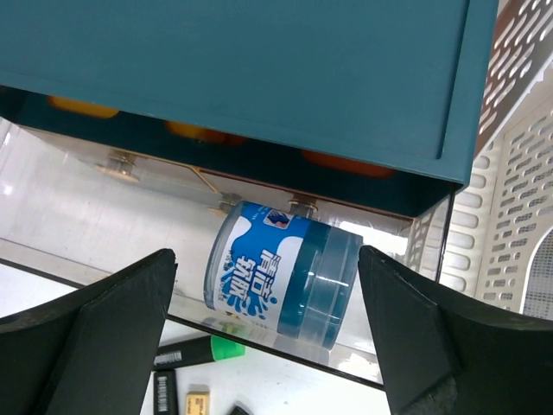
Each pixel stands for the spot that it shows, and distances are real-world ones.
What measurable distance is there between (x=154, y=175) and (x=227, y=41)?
0.591ft

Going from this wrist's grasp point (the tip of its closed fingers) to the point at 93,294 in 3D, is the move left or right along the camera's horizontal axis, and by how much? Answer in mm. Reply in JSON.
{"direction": "left", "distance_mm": 45}

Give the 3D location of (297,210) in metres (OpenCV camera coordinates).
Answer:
(0.015, 0.000, 0.266)

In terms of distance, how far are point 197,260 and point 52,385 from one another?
330 millimetres

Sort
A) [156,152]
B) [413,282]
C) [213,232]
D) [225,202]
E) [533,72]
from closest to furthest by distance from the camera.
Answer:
[413,282], [533,72], [156,152], [225,202], [213,232]

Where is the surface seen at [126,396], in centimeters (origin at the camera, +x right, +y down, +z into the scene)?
(-4.5, 5.5, 10.0)

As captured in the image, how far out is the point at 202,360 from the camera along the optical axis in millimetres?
355

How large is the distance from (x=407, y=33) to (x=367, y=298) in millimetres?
136

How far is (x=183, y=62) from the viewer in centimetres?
18.4

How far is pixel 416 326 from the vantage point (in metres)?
0.086

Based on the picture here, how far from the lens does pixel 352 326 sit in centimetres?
36.0

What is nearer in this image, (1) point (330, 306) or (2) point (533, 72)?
(1) point (330, 306)

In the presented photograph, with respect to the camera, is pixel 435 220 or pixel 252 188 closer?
pixel 435 220

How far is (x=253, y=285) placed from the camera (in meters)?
0.162

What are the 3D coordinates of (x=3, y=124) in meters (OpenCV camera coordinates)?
(-0.386, -0.120, 0.475)

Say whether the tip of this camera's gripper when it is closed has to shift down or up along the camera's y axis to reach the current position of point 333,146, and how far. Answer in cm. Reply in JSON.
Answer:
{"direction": "up", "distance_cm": 5.0}

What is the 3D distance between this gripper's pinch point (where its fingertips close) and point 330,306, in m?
0.042

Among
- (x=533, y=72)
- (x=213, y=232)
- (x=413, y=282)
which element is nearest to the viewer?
(x=413, y=282)

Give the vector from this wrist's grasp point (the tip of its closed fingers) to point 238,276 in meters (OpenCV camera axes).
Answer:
(-0.014, 0.012, 0.014)

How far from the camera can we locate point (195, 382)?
14.28 inches

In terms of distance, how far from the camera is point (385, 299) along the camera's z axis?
110 mm

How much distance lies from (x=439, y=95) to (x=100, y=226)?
39.7 cm

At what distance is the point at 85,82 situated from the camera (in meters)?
0.188

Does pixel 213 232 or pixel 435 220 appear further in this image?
pixel 213 232

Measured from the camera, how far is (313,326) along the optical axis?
0.535 ft

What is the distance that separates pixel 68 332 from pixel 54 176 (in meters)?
0.447

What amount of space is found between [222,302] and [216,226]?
238 mm
